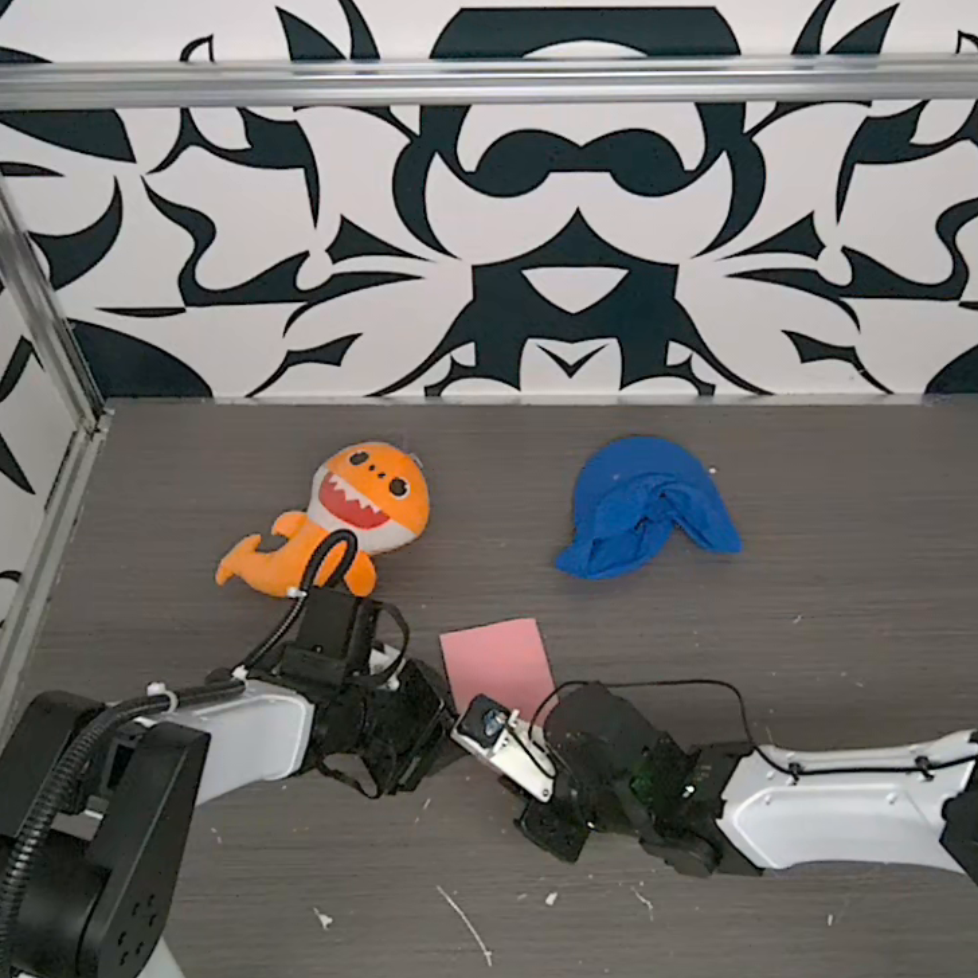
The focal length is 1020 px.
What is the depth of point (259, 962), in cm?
83.8
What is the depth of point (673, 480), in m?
1.067
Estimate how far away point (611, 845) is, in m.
0.899
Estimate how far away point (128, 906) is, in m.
0.479
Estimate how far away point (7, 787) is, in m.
0.493
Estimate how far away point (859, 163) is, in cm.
105.6
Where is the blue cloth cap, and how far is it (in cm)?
(629, 499), 106.5 cm
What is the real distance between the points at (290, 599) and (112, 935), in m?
0.351
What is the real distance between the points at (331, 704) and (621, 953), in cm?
33.2
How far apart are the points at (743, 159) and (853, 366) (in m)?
0.337
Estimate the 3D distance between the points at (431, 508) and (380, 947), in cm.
44.0
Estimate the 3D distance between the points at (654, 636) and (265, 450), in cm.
54.4
